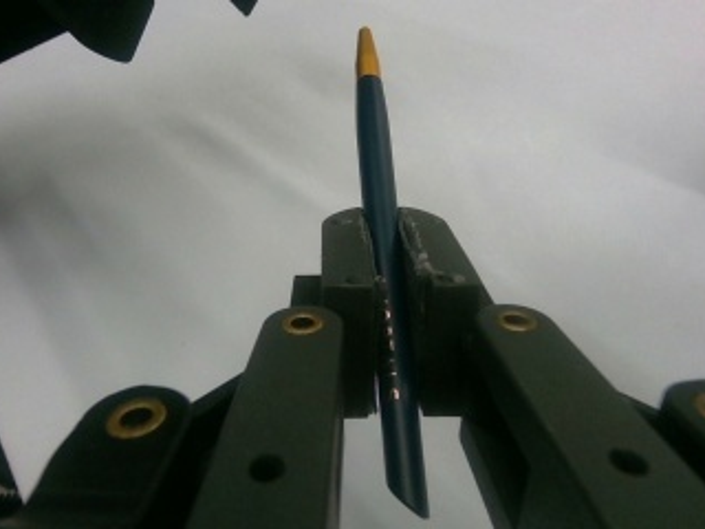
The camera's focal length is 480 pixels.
<question>Could you tell me how far apart the spot at 324,190 and the spot at 190,117 really are?
[a] 70 millimeters [b] 119 millimeters [c] 24 millimeters [d] 41 millimeters</question>
<answer>[b] 119 millimeters</answer>
<question>Could you tell me how far apart the spot at 225,173 and the spot at 124,31 really are?
[a] 1090 millimeters [b] 248 millimeters [c] 118 millimeters [d] 519 millimeters</question>
<answer>[c] 118 millimeters</answer>
<question>Could you tell me how far apart the spot at 395,419 and the spot at 534,173 really are?
[a] 92 millimeters [b] 153 millimeters</question>
<answer>[b] 153 millimeters</answer>
<question>Camera distance of the spot at 534,173?
[a] 205 millimeters [b] 412 millimeters [c] 102 millimeters</question>
<answer>[a] 205 millimeters</answer>
<question>Distance of the spot at 190,117 from the lens?
[a] 525 millimeters [b] 963 millimeters [c] 286 millimeters</question>
<answer>[c] 286 millimeters</answer>
<question>Estimate depth: the spot at 395,419.
[a] 40 millimeters [b] 18 millimeters [c] 87 millimeters</question>
<answer>[c] 87 millimeters</answer>
<question>How far is the spot at 324,190 from where the picture was taken?
[a] 223 millimeters [b] 129 millimeters</question>
<answer>[a] 223 millimeters</answer>
<question>How far away from the viewer does the spot at 124,31 sit?
[a] 28 millimeters [b] 128 millimeters [c] 276 millimeters [d] 60 millimeters</question>
<answer>[b] 128 millimeters</answer>
